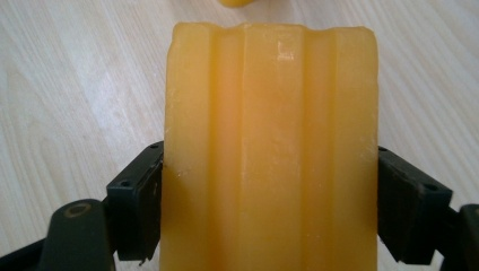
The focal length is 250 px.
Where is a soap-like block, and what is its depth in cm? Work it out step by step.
Position in the image: (268, 200)
Opposite edges: (165, 146), (376, 148)
Apparent size = √((376 − 165)² + (148 − 146)²) = 211 px
True size ≈ 6.6 cm
Distance = focal length × true size ÷ apparent size = 250 × 6.6 ÷ 211 = 7.8 cm
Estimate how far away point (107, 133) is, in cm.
15.7
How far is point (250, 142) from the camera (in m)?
0.075
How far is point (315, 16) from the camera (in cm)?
16.7
